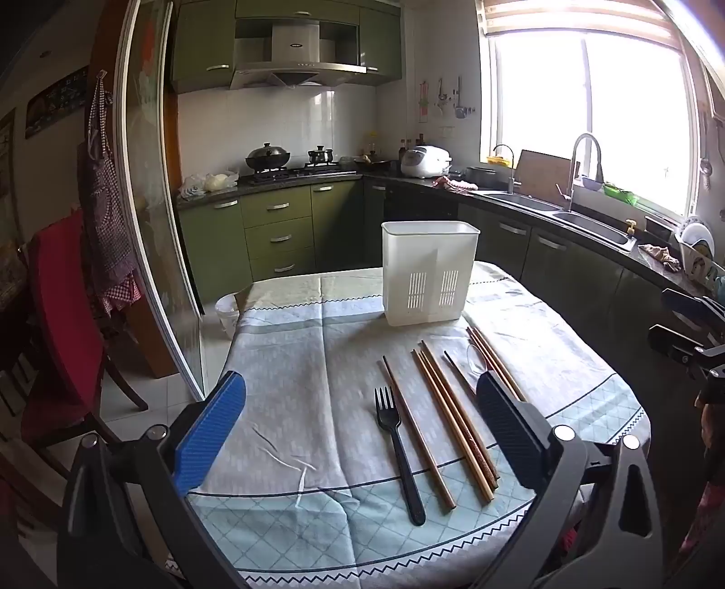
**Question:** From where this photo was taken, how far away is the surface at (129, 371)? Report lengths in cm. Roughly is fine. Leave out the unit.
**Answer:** 120

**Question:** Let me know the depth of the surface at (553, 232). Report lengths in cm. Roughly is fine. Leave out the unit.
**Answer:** 82

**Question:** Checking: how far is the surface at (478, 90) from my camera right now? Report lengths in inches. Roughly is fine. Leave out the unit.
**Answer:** 53

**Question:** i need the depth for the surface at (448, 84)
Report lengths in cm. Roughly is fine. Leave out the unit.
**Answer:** 150

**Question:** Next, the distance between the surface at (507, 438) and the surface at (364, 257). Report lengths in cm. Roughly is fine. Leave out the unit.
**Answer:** 213

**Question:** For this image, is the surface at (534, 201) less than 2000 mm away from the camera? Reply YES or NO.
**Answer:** YES

